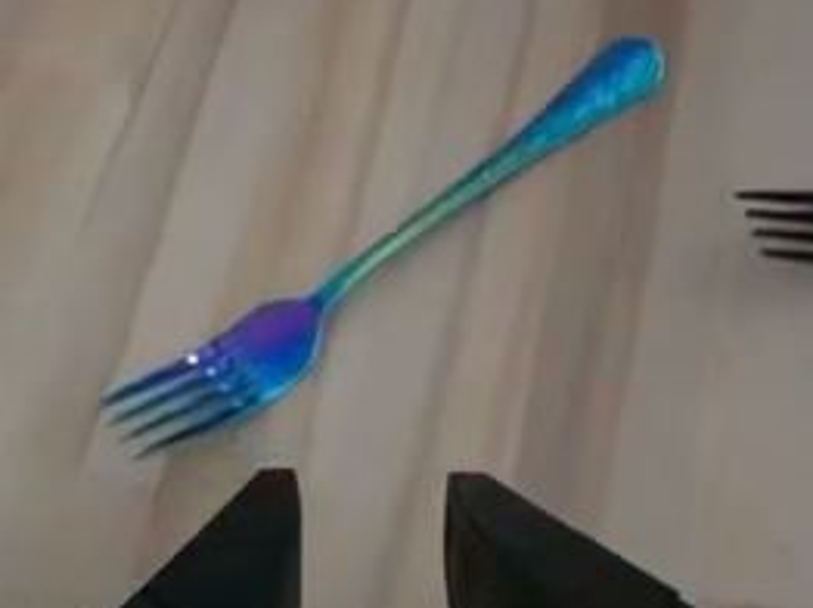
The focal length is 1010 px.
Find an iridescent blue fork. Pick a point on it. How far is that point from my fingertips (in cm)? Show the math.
Where the fingertips would meet: at (397, 529), depth ≈ 11.0 cm
Iridescent blue fork: at (377, 252), depth ≈ 29.3 cm
Ahead = object depth - fingertip depth = 29.3 - 11.0 = 18.3 cm
Right of the fingertips ≈ 1.1 cm
Down from the fingertips ≈ -4.8 cm
Total distance = √(ahead² + right² + down²) = √(18.3² + 1.1² + (-4.8)²) = 19.0 cm
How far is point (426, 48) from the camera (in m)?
0.324
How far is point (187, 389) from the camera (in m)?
0.281
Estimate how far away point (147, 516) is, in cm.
27.2
